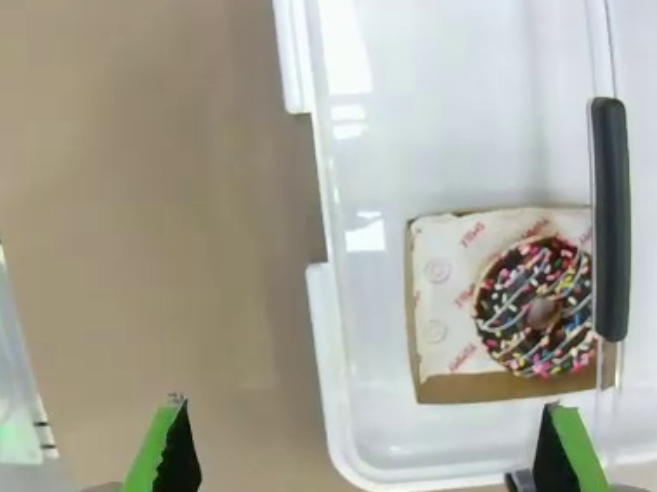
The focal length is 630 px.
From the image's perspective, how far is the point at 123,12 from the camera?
40.3cm

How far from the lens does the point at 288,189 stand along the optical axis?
42.3 centimetres

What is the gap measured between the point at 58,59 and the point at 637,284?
1.450 feet

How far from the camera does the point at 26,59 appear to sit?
1.359 ft

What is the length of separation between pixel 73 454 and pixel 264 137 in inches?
12.18

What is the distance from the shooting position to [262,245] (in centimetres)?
43.3

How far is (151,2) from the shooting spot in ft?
1.314

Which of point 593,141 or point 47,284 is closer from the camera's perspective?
point 593,141

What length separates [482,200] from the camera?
408mm

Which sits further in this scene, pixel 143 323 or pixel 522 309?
pixel 143 323

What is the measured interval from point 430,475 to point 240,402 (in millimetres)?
153

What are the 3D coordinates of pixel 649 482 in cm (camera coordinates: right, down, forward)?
(26.6, 19.4, 45.1)

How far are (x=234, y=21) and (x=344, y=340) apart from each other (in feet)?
0.747

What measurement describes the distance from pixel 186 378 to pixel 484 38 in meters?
0.321

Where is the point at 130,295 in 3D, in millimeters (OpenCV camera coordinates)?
(-145, 36, 448)

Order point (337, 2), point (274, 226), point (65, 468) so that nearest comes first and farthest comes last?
1. point (337, 2)
2. point (274, 226)
3. point (65, 468)

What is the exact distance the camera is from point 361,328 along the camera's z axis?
43.1 centimetres

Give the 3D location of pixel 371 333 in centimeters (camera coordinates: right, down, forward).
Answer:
(3.0, 6.0, 43.1)

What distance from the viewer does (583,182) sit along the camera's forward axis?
40.0cm

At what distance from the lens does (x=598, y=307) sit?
9.10 inches

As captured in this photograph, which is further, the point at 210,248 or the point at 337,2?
the point at 210,248

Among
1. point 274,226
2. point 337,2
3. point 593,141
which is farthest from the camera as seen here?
point 274,226

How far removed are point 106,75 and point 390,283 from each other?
245 mm
